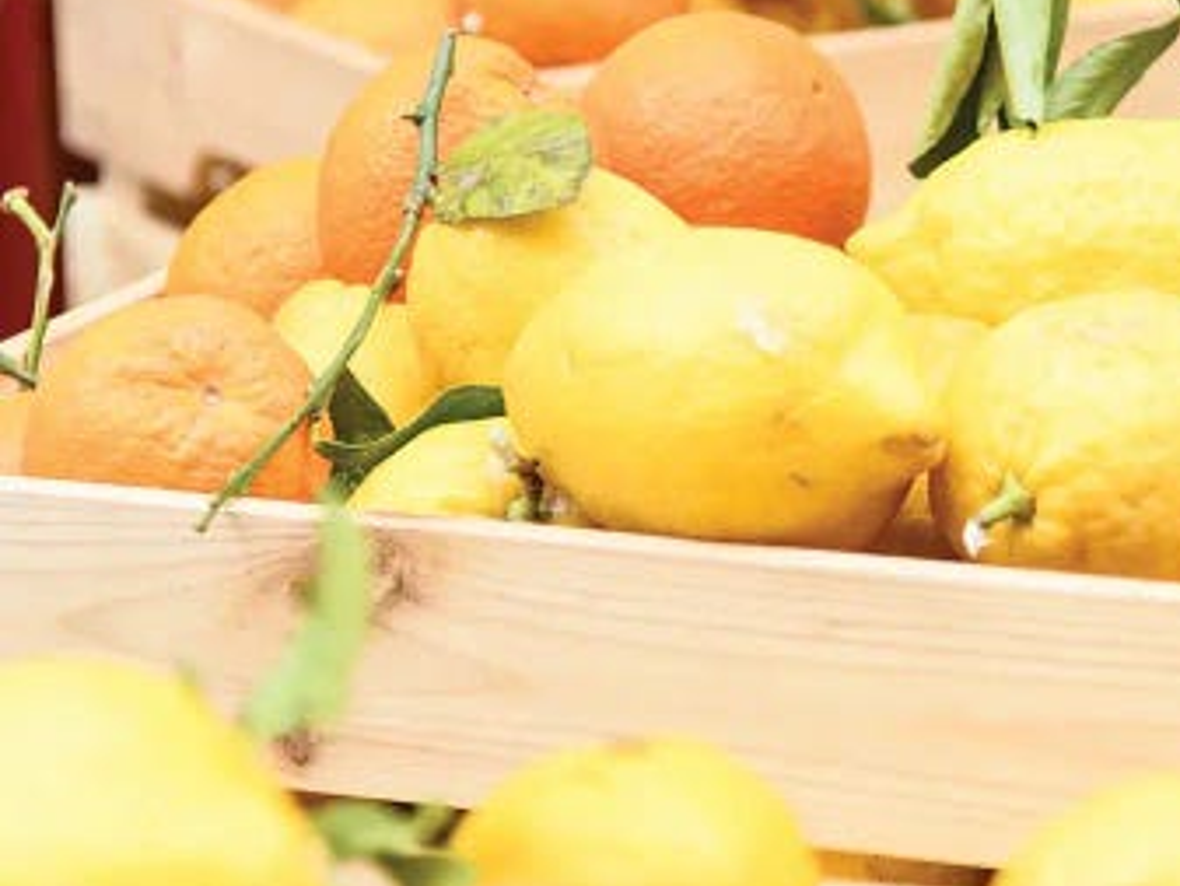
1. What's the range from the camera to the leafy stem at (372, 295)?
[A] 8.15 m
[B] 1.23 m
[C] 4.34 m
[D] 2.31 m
[B]
